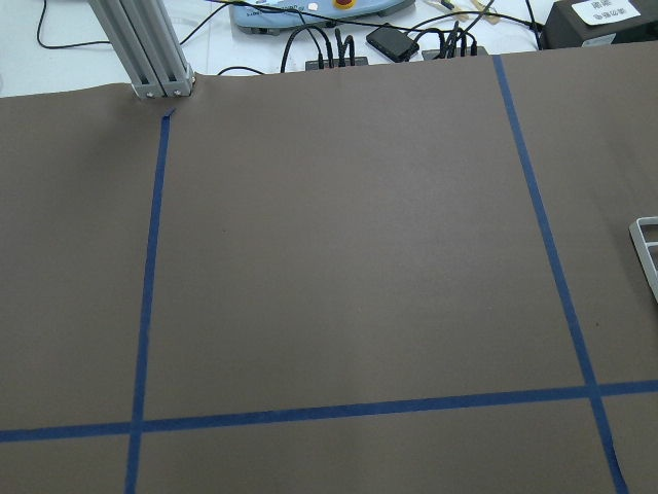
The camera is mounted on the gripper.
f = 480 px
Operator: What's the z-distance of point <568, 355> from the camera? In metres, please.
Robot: 0.420
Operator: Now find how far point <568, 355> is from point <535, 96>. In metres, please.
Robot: 0.301
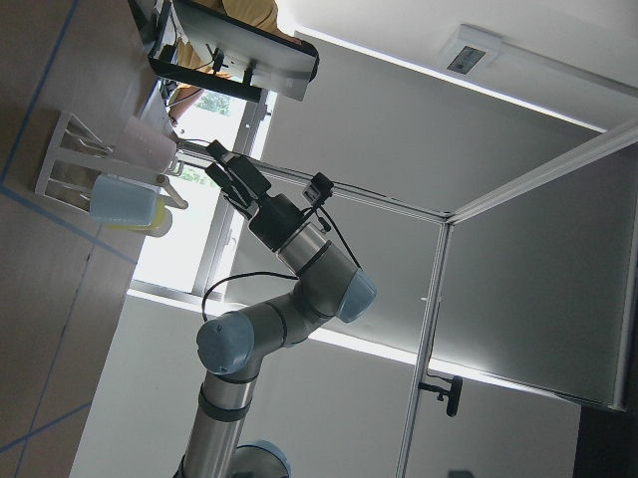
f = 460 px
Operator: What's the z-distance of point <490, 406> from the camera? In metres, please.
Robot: 2.700
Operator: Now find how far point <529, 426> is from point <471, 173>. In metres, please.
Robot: 1.551
